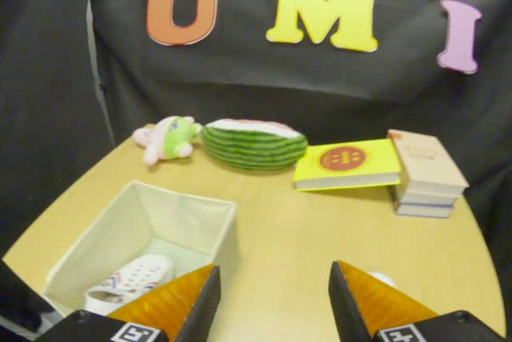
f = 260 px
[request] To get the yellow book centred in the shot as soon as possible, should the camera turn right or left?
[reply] Right
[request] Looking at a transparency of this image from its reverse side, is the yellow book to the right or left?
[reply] Left
